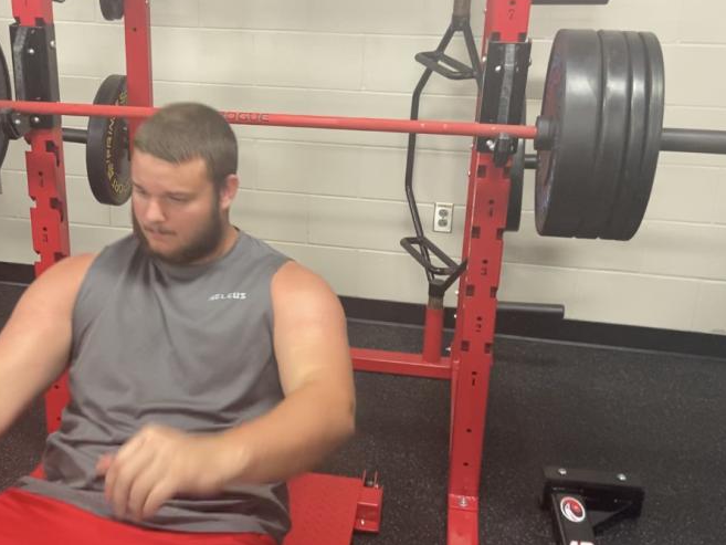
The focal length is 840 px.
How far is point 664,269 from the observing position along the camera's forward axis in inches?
117

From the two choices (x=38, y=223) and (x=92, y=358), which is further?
(x=38, y=223)

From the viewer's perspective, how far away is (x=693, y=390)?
2867 mm

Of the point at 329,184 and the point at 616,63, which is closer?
the point at 616,63

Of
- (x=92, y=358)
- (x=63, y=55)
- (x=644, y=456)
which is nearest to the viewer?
(x=92, y=358)

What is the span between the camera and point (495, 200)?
1.84 m

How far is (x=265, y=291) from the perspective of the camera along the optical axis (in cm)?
140

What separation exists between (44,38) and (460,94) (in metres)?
1.42

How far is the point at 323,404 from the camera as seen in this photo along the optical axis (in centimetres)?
127

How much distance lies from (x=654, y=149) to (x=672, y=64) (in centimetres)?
134

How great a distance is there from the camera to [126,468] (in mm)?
914

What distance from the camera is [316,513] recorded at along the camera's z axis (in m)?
2.01

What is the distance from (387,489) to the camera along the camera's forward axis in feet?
7.30

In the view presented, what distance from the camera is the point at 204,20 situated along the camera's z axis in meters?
2.82

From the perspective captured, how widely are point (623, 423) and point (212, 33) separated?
1.83 m

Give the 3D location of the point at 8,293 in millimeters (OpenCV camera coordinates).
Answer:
(-1438, 86, 3262)

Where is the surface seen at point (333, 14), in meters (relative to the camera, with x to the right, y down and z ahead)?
(-0.10, -0.85, 2.77)

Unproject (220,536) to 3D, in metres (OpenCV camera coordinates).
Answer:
(-0.22, 0.40, 1.26)

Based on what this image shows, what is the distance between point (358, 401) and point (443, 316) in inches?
19.5

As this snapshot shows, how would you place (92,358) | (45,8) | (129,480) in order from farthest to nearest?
(45,8) > (92,358) > (129,480)

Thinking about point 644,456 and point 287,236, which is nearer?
point 644,456

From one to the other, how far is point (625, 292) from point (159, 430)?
2358mm

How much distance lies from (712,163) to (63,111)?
6.78ft
